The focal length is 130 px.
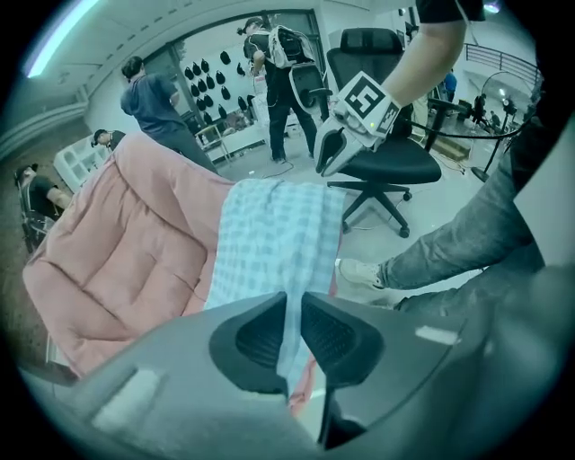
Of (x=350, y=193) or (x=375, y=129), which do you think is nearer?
(x=375, y=129)

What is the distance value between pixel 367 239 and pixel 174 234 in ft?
2.963

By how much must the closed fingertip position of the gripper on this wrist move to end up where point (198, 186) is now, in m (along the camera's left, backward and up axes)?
(0.225, -0.169, 0.144)

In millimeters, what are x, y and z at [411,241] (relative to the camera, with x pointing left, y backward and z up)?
(-731, -658, -102)

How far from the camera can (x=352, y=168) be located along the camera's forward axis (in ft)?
1.751

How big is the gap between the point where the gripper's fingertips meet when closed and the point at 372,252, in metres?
0.745

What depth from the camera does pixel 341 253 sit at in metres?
0.733

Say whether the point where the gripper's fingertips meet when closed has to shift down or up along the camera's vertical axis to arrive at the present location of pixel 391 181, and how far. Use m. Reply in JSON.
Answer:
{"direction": "up", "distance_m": 0.234}

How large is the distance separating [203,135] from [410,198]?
3070mm

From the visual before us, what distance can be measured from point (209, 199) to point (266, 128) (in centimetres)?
227.2

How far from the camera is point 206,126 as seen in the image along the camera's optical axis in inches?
79.55

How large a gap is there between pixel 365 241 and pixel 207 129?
2.626 meters

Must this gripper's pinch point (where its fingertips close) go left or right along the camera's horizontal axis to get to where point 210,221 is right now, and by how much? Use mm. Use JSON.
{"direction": "left", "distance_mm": 195}

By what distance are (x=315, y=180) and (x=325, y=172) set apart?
3.599 feet

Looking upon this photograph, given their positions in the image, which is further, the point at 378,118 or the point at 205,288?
the point at 205,288

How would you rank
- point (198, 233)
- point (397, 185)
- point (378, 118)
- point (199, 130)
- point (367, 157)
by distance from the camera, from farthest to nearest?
point (199, 130) → point (397, 185) → point (367, 157) → point (198, 233) → point (378, 118)

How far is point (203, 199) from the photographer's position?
0.922ft

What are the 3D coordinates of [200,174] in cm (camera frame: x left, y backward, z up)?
(22.1, -28.9, 12.3)

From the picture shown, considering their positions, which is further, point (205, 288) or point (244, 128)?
point (244, 128)

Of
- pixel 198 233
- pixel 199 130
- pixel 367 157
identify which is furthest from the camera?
pixel 199 130

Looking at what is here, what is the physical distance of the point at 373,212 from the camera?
84.1cm

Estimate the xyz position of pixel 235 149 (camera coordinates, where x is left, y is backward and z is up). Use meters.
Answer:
(1.049, -2.327, 1.450)

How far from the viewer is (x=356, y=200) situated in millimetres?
828

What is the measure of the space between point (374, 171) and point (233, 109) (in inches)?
113.26

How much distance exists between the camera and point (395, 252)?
65.1cm

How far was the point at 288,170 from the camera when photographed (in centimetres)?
154.0

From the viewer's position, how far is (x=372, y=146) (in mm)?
213
